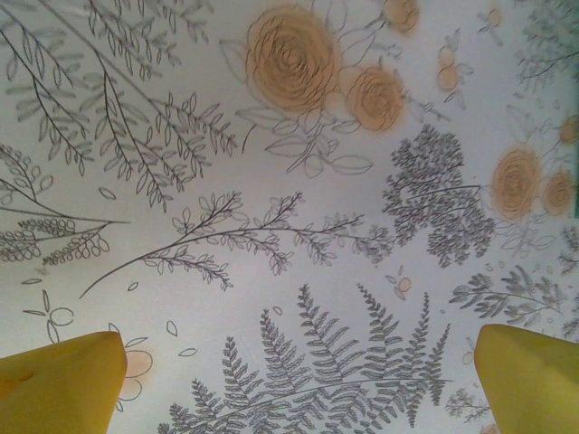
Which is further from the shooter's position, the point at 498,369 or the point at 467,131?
the point at 467,131

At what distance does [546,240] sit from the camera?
21.9 centimetres

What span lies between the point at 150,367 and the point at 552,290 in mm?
245

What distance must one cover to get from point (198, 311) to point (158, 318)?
0.015 m

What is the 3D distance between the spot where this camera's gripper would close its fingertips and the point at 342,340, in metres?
0.079

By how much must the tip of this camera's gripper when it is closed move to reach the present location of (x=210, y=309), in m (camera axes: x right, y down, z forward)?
(-0.034, 0.002, 0.044)

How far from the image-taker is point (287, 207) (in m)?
0.144

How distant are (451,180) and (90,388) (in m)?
0.172

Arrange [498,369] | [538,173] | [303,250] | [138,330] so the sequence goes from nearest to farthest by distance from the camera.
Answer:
[498,369] → [138,330] → [303,250] → [538,173]

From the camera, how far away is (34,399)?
0.065 meters

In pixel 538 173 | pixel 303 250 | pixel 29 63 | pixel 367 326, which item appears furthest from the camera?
pixel 538 173

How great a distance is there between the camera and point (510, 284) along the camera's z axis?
0.211 meters

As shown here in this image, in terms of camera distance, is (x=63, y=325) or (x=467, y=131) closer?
(x=63, y=325)

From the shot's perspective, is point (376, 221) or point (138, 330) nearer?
point (138, 330)

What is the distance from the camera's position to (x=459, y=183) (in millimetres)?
181

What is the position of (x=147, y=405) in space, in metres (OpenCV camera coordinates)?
(-0.055, 0.072, 0.134)

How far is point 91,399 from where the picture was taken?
81mm

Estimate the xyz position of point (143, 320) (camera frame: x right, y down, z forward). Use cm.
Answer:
(-5.5, 3.8, 12.8)

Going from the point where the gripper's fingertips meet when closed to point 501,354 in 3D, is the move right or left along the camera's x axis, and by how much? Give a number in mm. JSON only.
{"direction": "right", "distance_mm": 48}

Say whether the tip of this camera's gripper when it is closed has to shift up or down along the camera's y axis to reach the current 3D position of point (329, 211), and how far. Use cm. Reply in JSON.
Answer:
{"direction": "up", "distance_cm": 3.7}

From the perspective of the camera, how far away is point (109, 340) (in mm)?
88

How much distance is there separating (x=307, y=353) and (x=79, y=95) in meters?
0.134

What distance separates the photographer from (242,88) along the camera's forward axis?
13.0cm

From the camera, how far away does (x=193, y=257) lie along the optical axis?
132 millimetres

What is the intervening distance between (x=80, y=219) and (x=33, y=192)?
1.5 cm

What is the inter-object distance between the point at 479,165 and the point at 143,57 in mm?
166

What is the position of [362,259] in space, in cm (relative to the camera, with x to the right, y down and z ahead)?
(3.2, 2.0, 16.4)
